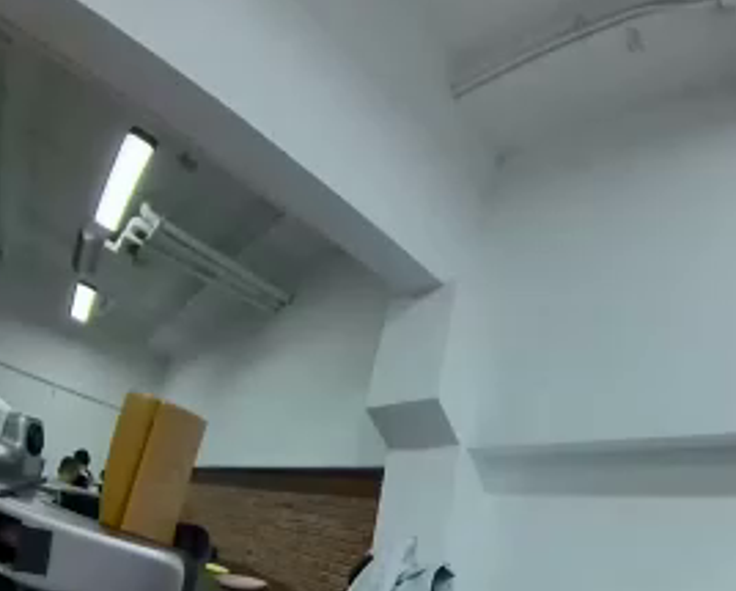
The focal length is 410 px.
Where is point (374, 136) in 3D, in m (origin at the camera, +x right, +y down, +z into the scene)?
(0.009, -0.627, 1.722)

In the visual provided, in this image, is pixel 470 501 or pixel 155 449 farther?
pixel 470 501

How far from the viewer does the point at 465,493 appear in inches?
52.14

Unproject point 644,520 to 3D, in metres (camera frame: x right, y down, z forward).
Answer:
(0.798, 0.641, 0.908)

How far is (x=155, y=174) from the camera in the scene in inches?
128.62

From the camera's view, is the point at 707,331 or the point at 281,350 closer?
the point at 707,331

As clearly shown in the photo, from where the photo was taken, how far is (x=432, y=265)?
1.724m

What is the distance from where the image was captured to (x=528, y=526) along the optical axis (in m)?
1.187

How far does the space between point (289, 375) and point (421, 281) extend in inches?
55.45

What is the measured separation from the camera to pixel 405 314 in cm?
179.3

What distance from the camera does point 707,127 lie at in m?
1.350

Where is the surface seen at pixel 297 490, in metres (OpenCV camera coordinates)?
(-0.470, 1.122, 2.369)

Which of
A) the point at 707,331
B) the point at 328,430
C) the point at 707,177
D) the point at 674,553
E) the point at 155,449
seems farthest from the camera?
the point at 328,430

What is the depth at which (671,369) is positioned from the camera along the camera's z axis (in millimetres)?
970

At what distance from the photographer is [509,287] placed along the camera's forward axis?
1655 mm

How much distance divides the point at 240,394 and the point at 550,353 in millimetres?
2682

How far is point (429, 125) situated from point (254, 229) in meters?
1.860

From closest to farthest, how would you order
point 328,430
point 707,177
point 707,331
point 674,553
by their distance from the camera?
point 674,553 → point 707,331 → point 707,177 → point 328,430

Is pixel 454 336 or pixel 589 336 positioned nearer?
pixel 589 336

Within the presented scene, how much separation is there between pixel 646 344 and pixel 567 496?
57.6 centimetres

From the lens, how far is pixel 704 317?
0.975 meters

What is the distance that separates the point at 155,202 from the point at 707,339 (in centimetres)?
382.4

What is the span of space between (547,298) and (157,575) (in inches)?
60.20
